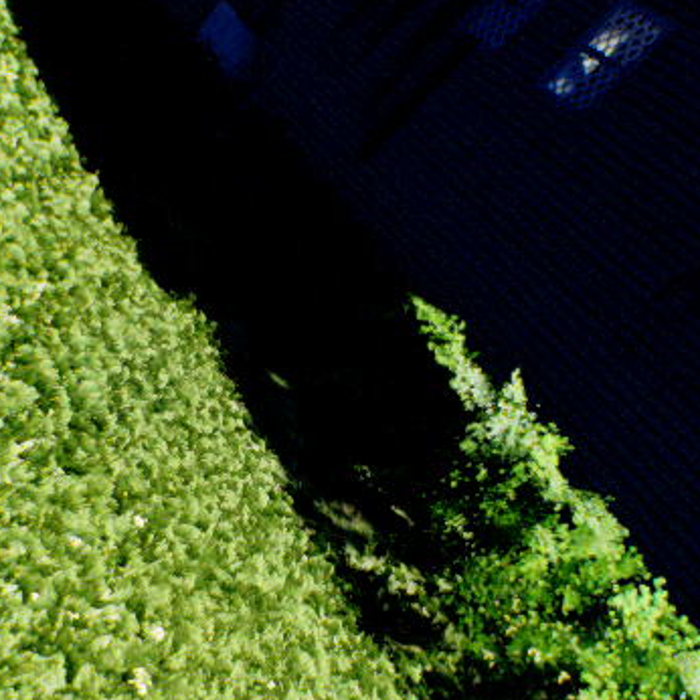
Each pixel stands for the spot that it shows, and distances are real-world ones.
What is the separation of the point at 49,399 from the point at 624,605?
3866 mm

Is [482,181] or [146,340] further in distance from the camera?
[482,181]

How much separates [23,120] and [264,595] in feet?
13.4

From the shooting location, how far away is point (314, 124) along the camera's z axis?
12602mm

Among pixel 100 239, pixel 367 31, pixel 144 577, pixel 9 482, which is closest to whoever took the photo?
pixel 9 482

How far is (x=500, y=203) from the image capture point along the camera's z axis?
1021cm

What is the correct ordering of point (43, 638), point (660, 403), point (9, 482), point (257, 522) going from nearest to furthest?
point (43, 638), point (9, 482), point (257, 522), point (660, 403)

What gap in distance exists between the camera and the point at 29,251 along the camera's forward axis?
345 centimetres

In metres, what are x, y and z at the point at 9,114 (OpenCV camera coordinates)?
(-2.53, -1.71, 4.78)

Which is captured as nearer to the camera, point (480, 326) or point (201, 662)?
point (201, 662)

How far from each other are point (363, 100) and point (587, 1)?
3.74 m

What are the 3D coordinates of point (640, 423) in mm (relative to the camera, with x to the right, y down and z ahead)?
(3557, 969, 8298)

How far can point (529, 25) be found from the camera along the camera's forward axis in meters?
11.0

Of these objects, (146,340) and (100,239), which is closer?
(146,340)

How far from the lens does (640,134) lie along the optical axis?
31.2 ft

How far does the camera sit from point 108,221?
191 inches

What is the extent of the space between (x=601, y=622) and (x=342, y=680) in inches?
75.9

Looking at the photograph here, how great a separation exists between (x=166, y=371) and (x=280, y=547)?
4.28 feet

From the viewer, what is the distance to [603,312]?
29.4 feet

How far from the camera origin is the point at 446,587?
16.4ft

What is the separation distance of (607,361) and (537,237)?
2.13m

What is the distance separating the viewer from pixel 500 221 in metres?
10.1

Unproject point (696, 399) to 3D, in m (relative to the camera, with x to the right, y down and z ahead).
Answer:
(4.11, 0.65, 8.10)
